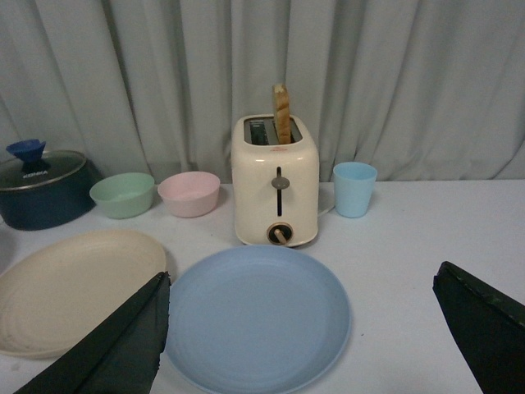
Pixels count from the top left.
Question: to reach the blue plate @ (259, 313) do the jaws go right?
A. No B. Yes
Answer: A

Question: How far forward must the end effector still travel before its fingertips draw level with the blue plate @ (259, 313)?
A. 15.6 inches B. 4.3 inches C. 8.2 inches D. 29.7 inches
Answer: C

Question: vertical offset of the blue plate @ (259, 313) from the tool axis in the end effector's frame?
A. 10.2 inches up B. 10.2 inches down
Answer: B

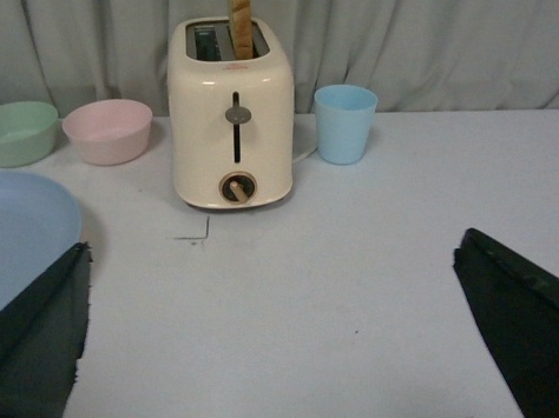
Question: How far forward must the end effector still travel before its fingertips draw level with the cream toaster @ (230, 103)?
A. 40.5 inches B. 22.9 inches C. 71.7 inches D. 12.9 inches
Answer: D

